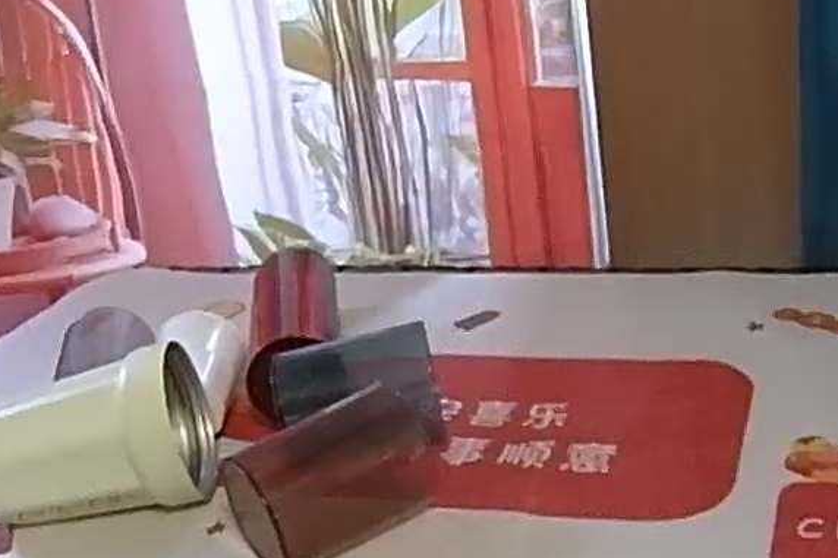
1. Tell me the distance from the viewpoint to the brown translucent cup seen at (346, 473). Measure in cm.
The brown translucent cup seen at (346, 473) appears at a camera distance of 54.0 centimeters.
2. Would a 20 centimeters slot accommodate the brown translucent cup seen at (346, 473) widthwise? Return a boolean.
True
